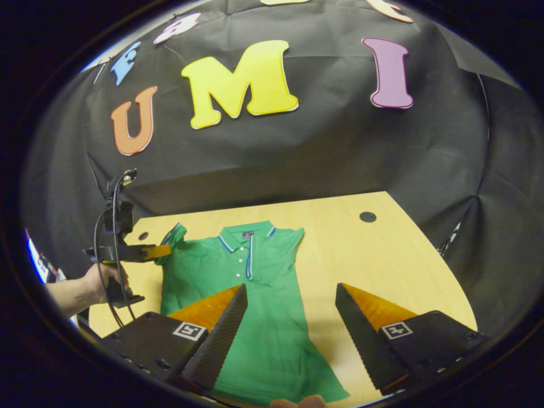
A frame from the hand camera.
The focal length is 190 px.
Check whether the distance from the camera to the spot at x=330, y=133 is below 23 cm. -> No.
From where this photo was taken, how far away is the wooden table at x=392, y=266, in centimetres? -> ~32.8 cm.
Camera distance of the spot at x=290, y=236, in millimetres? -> ~482 mm.
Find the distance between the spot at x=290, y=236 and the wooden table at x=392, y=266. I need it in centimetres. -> ~27.9 cm.
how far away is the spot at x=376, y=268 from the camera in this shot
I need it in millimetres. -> ~335 mm.
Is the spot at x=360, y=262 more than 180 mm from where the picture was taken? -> Yes.
